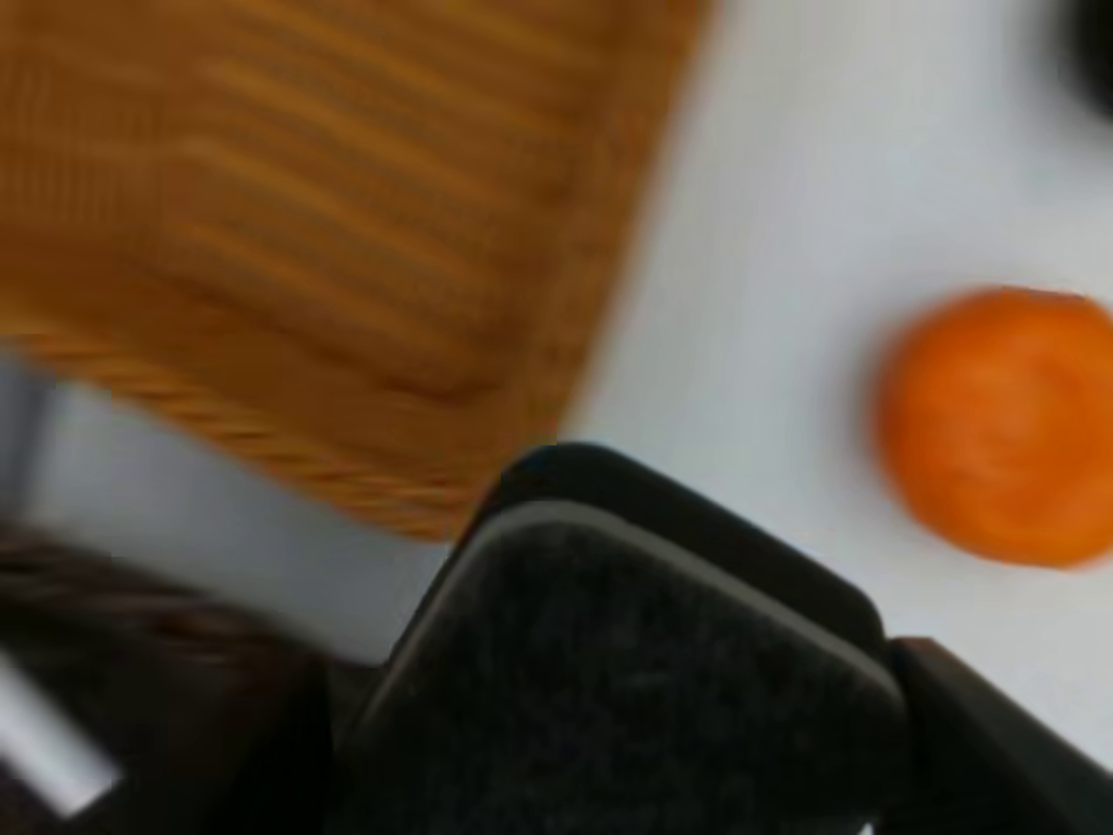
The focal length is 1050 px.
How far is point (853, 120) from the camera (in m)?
0.266
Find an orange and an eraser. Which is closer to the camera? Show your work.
Orange: pixel (999, 427), depth ≈ 24.3 cm
Eraser: pixel (628, 696), depth ≈ 9.4 cm
Depths: 9.4 < 24.3
Closer to the camera: eraser
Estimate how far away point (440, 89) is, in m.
0.286
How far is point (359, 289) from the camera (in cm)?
29.8
